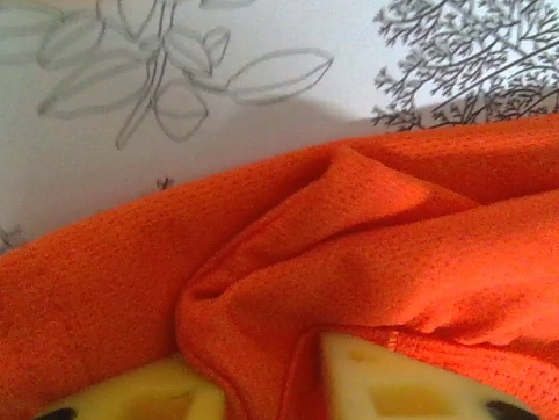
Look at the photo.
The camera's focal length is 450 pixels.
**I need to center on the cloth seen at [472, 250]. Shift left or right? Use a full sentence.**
Relative to the end effector, the cloth seen at [472, 250] falls on the right.

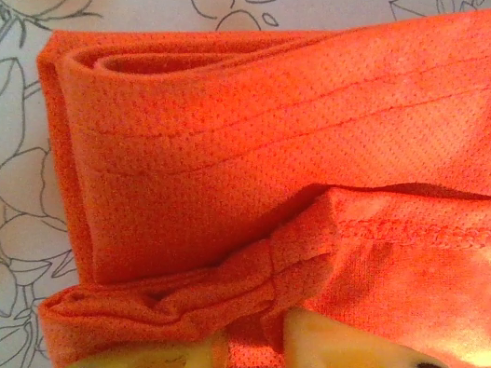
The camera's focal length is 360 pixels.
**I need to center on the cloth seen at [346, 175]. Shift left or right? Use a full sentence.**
Relative to the end effector, the cloth seen at [346, 175] falls on the right.

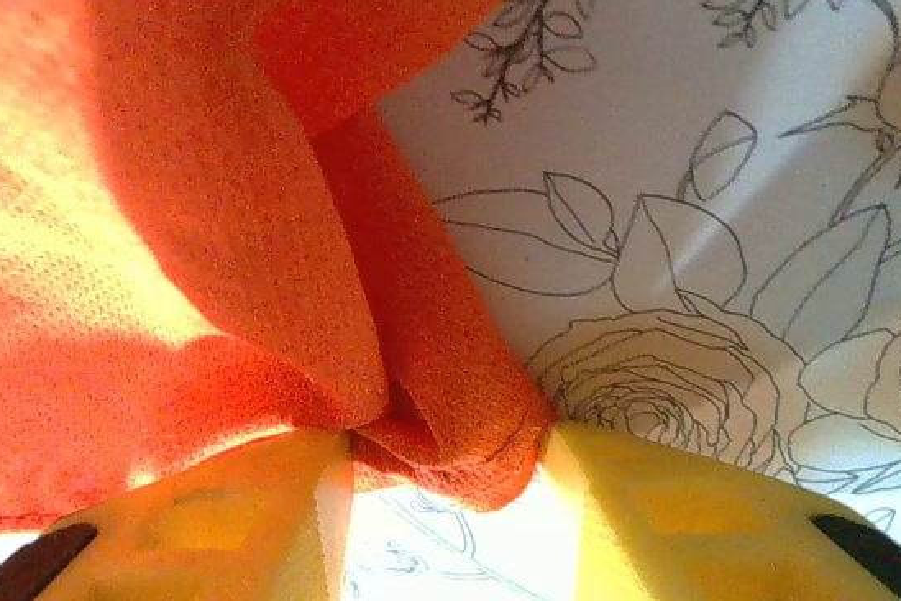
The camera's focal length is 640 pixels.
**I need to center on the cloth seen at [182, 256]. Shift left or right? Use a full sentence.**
Relative to the end effector, the cloth seen at [182, 256] falls on the left.

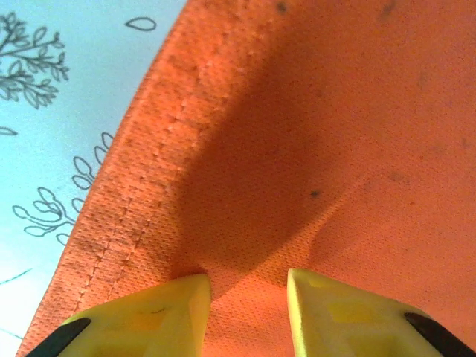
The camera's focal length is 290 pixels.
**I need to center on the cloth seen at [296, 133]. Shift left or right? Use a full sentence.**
Relative to the end effector, the cloth seen at [296, 133] falls on the right.

